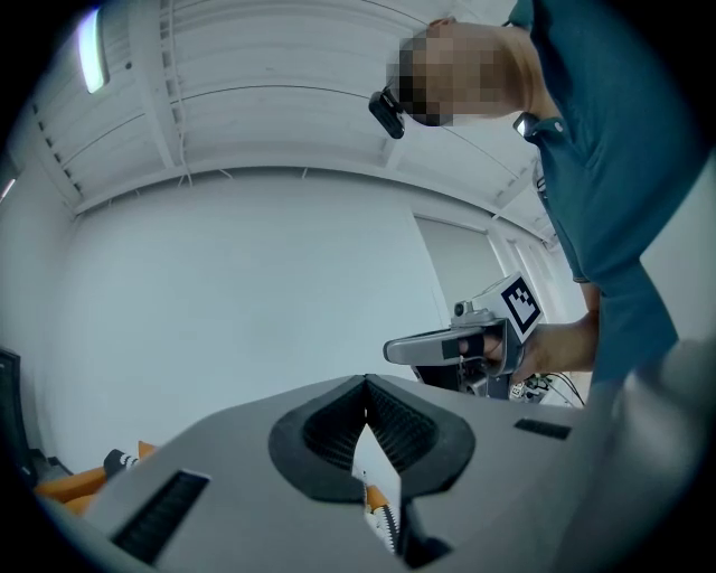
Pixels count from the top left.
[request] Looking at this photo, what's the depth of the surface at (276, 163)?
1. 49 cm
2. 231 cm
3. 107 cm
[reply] 3
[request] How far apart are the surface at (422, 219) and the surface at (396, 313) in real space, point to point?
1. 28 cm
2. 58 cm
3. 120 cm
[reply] 3
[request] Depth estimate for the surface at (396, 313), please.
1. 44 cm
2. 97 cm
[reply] 2
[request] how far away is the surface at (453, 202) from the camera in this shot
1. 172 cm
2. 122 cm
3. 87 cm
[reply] 1
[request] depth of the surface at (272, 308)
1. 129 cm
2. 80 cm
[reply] 2
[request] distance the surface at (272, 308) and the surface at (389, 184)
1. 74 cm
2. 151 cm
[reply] 2
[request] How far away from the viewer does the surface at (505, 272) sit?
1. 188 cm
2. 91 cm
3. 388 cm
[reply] 1
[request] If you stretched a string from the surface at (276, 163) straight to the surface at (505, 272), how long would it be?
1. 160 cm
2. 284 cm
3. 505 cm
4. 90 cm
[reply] 2
